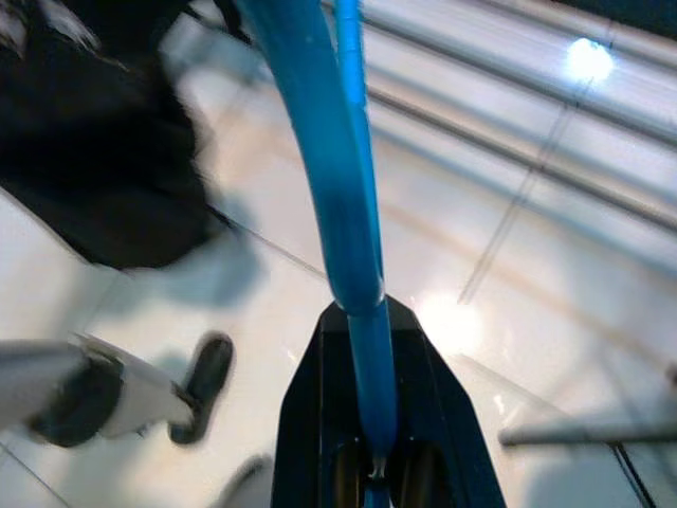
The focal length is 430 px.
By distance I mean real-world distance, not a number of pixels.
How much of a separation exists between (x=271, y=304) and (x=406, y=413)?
0.691 metres

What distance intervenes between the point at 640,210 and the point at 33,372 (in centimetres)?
79.8

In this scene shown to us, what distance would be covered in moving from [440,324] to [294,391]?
635mm

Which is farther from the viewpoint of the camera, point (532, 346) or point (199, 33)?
point (199, 33)

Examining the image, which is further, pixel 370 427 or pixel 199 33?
pixel 199 33

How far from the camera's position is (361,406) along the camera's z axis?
6.6cm

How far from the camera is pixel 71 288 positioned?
83.5 cm

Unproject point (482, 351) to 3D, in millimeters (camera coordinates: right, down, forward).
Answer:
(222, 160, 657)

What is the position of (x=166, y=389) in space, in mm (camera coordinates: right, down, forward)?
(-216, 178, 533)

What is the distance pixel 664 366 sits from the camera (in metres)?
0.597

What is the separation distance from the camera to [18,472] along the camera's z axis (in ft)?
2.350

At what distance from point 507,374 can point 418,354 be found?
636mm

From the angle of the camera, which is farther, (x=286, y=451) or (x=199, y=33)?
(x=199, y=33)

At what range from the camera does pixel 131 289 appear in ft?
2.655

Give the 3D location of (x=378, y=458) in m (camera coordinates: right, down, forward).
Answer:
(0.006, 0.034, 0.068)

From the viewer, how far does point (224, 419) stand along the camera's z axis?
699 millimetres

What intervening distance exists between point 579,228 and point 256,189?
1.827 feet

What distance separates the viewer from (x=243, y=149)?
839 mm

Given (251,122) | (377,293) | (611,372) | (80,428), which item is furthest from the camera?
(251,122)

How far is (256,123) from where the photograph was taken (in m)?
0.849

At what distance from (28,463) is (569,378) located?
35.11 inches

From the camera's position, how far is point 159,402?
0.512 m

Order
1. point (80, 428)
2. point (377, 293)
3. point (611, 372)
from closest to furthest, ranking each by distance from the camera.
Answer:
1. point (377, 293)
2. point (80, 428)
3. point (611, 372)
